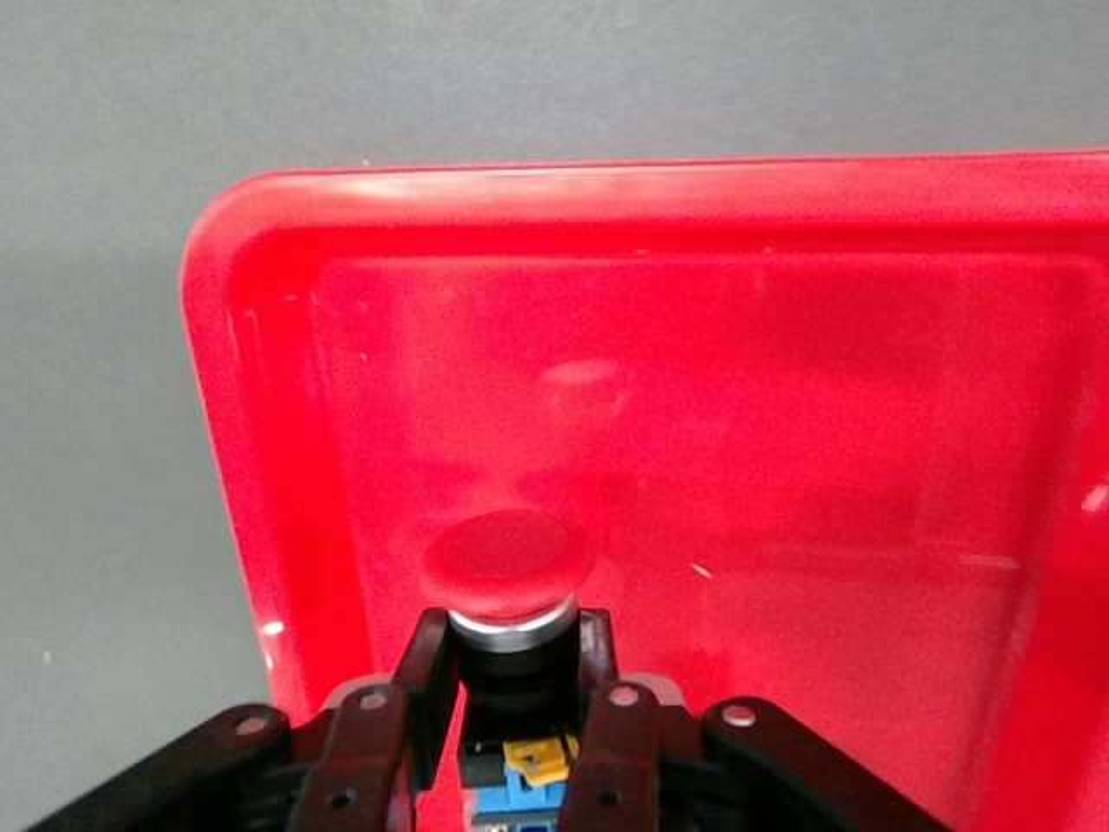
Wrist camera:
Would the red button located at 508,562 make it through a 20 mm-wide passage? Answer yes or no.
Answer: no
